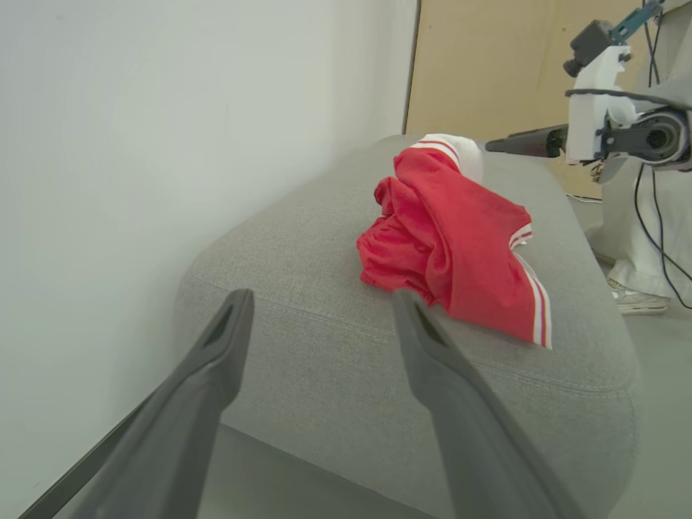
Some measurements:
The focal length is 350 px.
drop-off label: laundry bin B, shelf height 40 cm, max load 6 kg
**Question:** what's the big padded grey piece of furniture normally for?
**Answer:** sitting on

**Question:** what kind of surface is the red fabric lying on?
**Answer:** grey upholstered seat

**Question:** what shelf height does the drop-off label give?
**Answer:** 40 cm

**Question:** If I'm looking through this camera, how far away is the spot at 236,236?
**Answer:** About 18.5 in.

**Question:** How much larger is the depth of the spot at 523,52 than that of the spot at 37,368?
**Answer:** About 41.1 in.

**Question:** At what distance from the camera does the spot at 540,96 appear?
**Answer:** About 59.0 in.

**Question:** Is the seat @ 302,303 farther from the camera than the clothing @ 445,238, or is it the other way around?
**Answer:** The seat.

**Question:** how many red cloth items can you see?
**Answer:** There is one red cloth item.

